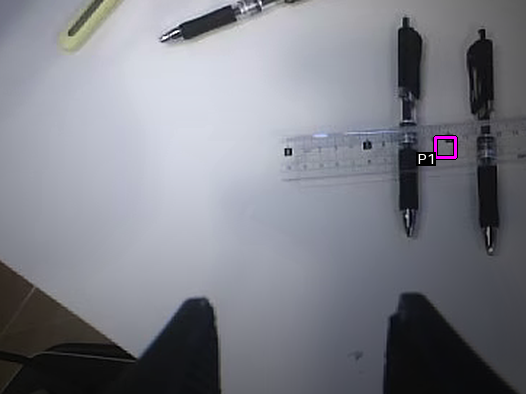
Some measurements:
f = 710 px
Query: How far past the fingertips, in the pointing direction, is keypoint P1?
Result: approx. 30.4 centimetres
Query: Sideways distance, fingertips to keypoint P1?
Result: right by 9.8 centimetres
